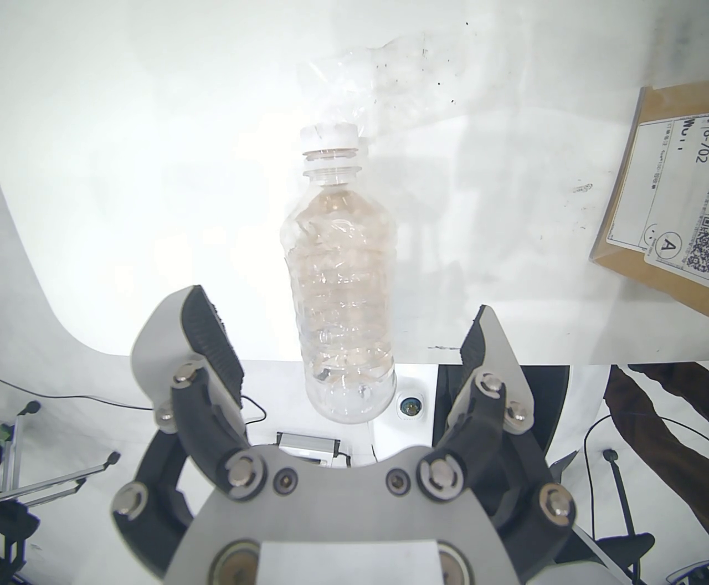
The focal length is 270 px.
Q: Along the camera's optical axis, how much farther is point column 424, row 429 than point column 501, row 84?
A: Something like 48.3 centimeters.
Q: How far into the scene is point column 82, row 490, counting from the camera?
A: 143.9 centimeters from the camera.
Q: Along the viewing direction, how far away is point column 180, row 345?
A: Maybe 8.8 centimeters.
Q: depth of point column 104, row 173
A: Its depth is about 17.7 centimeters.
